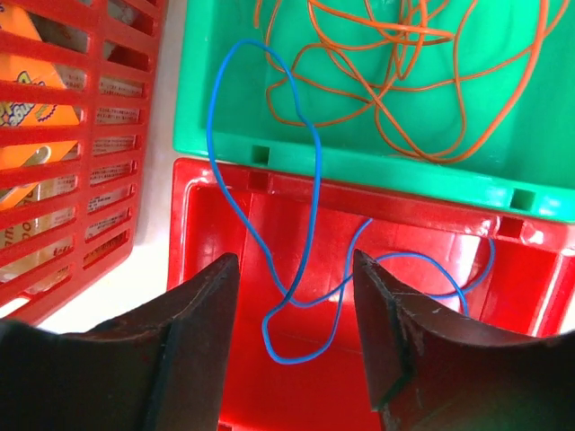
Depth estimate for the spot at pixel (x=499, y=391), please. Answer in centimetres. 4.6
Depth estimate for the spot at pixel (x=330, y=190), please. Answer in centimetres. 12.5
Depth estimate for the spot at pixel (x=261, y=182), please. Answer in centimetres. 13.0
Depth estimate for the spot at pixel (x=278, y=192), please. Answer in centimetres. 13.0
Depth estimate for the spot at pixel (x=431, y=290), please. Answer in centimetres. 20.1
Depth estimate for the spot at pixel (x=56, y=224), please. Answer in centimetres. 15.4
